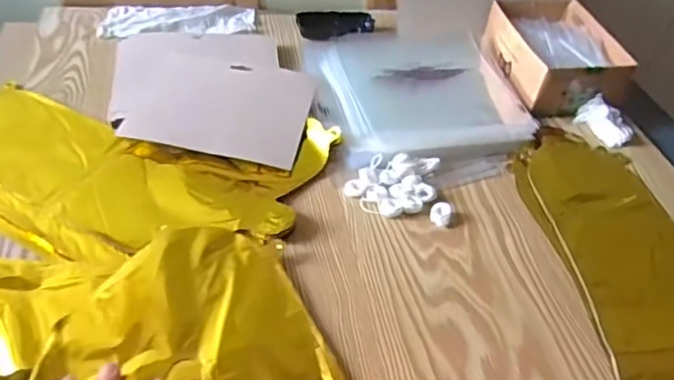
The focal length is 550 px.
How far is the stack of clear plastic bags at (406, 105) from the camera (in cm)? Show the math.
Opposite edges: (316, 113), (527, 110)
True size ≈ 26.3 cm
Size in the image = √((527 − 316)² + (113 − 110)²) = 211 px
Depth = focal length × true size / size in the image = 550 × 26.3 / 211 = 68.6 cm
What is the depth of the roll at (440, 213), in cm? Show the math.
Opposite edges: (441, 201), (441, 227)
True size ≈ 2.6 cm
Size in the image = 227 − 201 = 26 px
Depth = focal length × true size / size in the image = 550 × 2.6 / 26 = 55.0 cm
